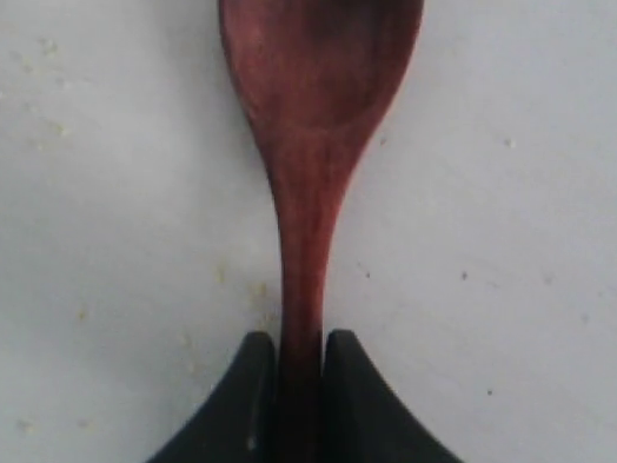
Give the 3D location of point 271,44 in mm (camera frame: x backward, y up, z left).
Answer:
(-105, 34, 7)

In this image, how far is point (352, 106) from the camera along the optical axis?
0.107 meters

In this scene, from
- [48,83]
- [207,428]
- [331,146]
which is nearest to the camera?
[207,428]

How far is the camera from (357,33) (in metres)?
0.106

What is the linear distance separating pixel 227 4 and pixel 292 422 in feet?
0.253

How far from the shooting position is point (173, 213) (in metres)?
0.131

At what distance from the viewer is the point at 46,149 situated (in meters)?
0.130

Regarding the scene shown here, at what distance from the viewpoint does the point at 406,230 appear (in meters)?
0.132

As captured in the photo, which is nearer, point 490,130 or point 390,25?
point 390,25

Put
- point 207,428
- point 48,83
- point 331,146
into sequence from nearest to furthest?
point 207,428 → point 331,146 → point 48,83

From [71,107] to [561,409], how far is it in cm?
12.9

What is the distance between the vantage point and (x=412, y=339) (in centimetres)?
13.2

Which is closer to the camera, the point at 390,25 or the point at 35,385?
the point at 390,25

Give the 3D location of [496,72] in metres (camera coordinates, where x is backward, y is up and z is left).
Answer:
(-0.132, 0.036, -0.042)

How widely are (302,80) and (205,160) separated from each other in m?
0.036

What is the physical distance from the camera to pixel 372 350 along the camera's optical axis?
0.132 m

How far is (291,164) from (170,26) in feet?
0.165

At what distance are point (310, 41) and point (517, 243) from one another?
0.215 feet

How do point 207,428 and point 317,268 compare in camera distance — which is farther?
point 317,268

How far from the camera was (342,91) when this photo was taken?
10.6 centimetres

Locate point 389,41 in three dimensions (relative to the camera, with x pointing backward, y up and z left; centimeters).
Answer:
(-10.8, 3.5, -1.5)

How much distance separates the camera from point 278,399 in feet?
0.351
